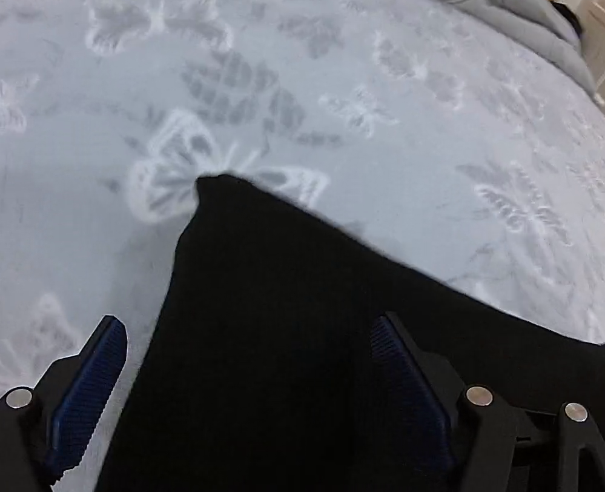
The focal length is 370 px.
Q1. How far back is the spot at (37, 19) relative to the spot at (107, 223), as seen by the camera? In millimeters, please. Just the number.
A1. 73

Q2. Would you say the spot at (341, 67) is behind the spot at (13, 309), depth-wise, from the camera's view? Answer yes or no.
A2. Yes

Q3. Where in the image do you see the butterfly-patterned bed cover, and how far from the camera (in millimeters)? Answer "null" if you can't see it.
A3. (5, 179), 159 mm

